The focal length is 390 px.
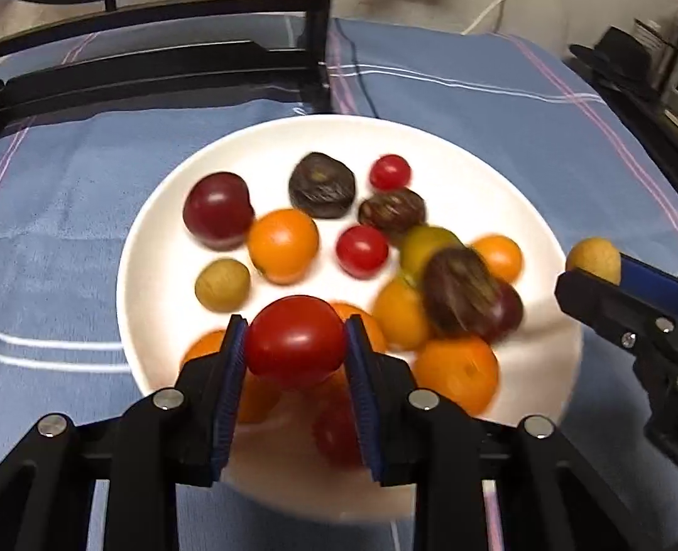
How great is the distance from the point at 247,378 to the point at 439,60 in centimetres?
45.7

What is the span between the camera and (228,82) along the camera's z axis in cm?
29.4

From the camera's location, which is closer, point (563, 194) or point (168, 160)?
point (168, 160)

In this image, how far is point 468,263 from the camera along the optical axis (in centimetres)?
16.1

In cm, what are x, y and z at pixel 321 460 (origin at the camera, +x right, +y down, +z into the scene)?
(-0.6, 8.2, 15.7)

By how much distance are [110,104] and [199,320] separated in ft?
0.83

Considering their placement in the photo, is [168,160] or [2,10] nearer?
[168,160]

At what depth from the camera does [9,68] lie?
12.35 inches

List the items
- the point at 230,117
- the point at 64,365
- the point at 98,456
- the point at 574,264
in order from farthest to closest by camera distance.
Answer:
1. the point at 230,117
2. the point at 64,365
3. the point at 574,264
4. the point at 98,456

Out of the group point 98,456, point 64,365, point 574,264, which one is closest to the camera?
point 98,456

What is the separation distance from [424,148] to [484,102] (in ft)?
0.61

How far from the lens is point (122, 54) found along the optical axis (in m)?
0.25

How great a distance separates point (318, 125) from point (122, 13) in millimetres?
185

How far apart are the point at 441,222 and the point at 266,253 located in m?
0.13

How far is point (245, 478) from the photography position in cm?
12.8

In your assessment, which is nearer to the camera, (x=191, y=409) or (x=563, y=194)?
(x=191, y=409)

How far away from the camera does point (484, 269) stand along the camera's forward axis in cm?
16.5

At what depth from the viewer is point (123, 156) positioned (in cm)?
26.2

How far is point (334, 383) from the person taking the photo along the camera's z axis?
161mm

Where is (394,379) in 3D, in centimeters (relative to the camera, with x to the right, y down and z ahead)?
(1.4, 2.6, 9.3)

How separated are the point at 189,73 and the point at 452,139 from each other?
244 millimetres

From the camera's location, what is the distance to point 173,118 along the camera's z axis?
0.30 meters

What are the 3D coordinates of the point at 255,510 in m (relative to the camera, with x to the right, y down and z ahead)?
(-0.034, 0.108, 0.149)
